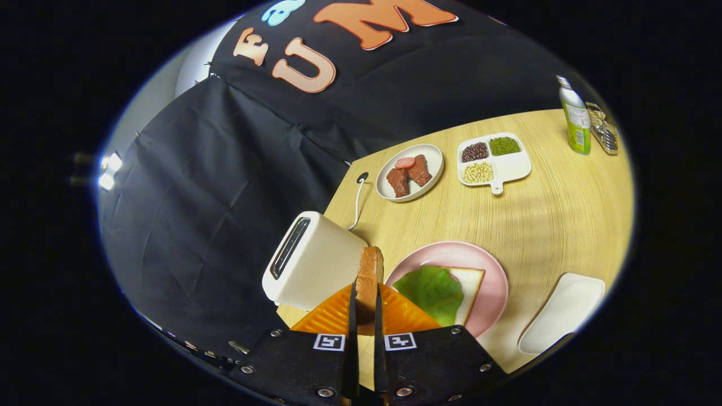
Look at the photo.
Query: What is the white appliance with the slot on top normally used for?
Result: It is used for toasting slices of bread.
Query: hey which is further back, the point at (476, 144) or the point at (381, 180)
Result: The point at (381, 180)
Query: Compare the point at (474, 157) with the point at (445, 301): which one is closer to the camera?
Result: The point at (445, 301)
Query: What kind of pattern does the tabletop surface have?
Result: Light wood grain
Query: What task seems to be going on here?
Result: Making a sandwich
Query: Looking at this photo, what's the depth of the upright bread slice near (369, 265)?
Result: 15 cm
